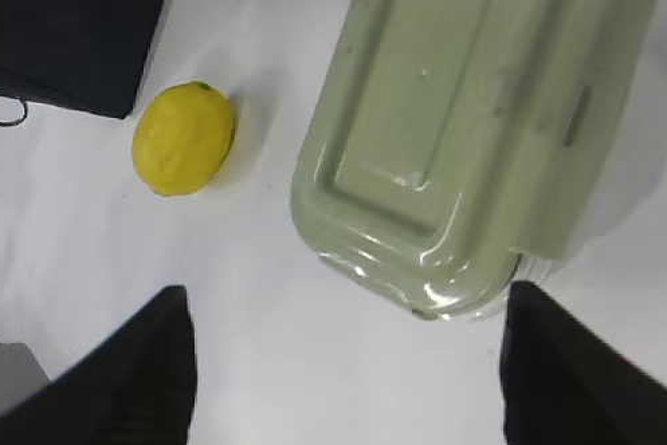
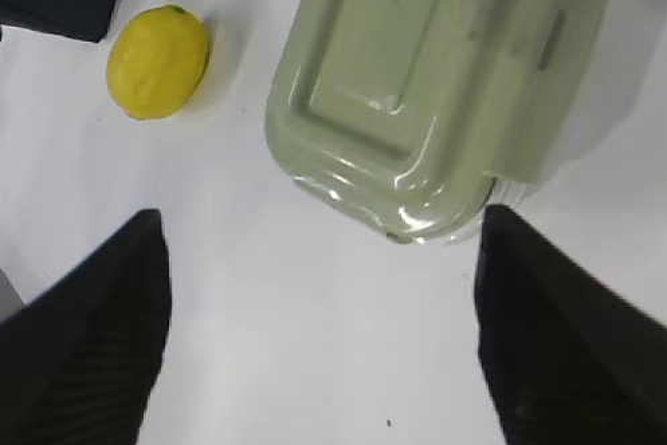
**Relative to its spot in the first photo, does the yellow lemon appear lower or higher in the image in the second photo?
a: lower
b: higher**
b

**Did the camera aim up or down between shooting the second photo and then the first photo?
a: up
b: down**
a

